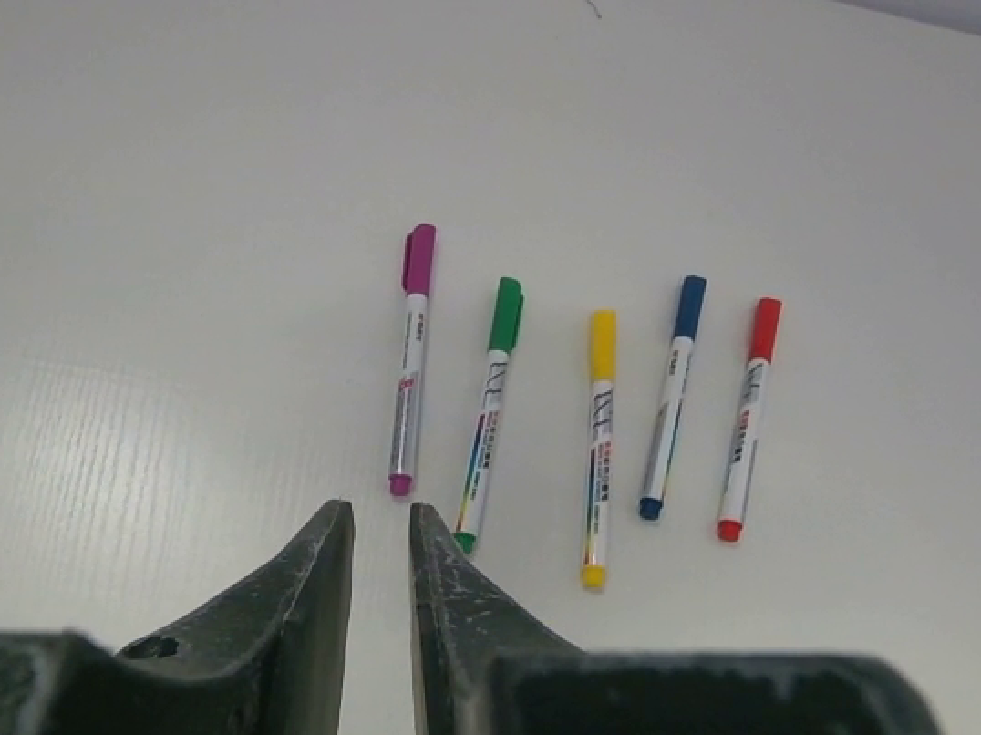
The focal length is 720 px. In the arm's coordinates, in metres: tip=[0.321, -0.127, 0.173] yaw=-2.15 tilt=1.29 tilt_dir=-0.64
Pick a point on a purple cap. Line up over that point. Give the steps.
Purple cap: pixel (416, 261)
Going straight down, the gripper lands at: (338, 631)
Offset right in the image ≈ 0.028 m
Offset up in the image ≈ 0.178 m
Image right, in the arm's axes = (cos(yaw), sin(yaw)) = (cos(-2.15), sin(-2.15)) = (-0.547, -0.837)
Image up, in the arm's axes = (-sin(yaw), cos(yaw)) = (0.837, -0.547)
Move = offset right × image right + offset up × image up = 0.028 × (-0.547, -0.837) + 0.178 × (0.837, -0.547) = (0.134, -0.121) m
Target = tip + move = (0.321, -0.127) + (0.134, -0.121) = (0.455, -0.248) m
Distance to move = √(0.134² + (-0.121)²) = 0.181 m
Lined up before the move (within 0.02 m)? 0.181 ≥ 0.02, so no
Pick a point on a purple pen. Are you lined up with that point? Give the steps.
Purple pen: pixel (409, 367)
Going straight down, the gripper lands at: (338, 631)
Offset right in the image ≈ 0.025 m
Offset up in the image ≈ 0.118 m
Image right, in the arm's axes = (cos(yaw), sin(yaw)) = (cos(-2.15), sin(-2.15)) = (-0.547, -0.837)
Image up, in the arm's axes = (-sin(yaw), cos(yaw)) = (0.837, -0.547)
Move = offset right × image right + offset up × image up = 0.025 × (-0.547, -0.837) + 0.118 × (0.837, -0.547) = (0.085, -0.085) m
Target = tip + move = (0.321, -0.127) + (0.085, -0.085) = (0.406, -0.212) m
Distance to move = √(0.085² + (-0.085)²) = 0.120 m
Lined up (within 0.02 m)? 0.120 ≥ 0.02, so no
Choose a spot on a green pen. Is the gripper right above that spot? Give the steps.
Green pen: pixel (485, 422)
Going straight down, the gripper lands at: (338, 631)
Offset right in the image ≈ 0.061 m
Offset up in the image ≈ 0.095 m
Image right, in the arm's axes = (cos(yaw), sin(yaw)) = (cos(-2.15), sin(-2.15)) = (-0.547, -0.837)
Image up, in the arm's axes = (-sin(yaw), cos(yaw)) = (0.837, -0.547)
Move = offset right × image right + offset up × image up = 0.061 × (-0.547, -0.837) + 0.095 × (0.837, -0.547) = (0.046, -0.103) m
Target = tip + move = (0.321, -0.127) + (0.046, -0.103) = (0.367, -0.230) m
Distance to move = √(0.046² + (-0.103)²) = 0.113 m
Lined up (within 0.02 m)? 0.113 ≥ 0.02, so no
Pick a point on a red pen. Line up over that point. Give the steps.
Red pen: pixel (741, 429)
Going straight down, the gripper lands at: (338, 631)
Offset right in the image ≈ 0.194 m
Offset up in the image ≈ 0.104 m
Image right, in the arm's axes = (cos(yaw), sin(yaw)) = (cos(-2.15), sin(-2.15)) = (-0.547, -0.837)
Image up, in the arm's axes = (-sin(yaw), cos(yaw)) = (0.837, -0.547)
Move = offset right × image right + offset up × image up = 0.194 × (-0.547, -0.837) + 0.104 × (0.837, -0.547) = (-0.019, -0.219) m
Target = tip + move = (0.321, -0.127) + (-0.019, -0.219) = (0.302, -0.346) m
Distance to move = √((-0.019)² + (-0.219)²) = 0.220 m
Lined up before the move (within 0.02 m)? 0.220 ≥ 0.02, so no
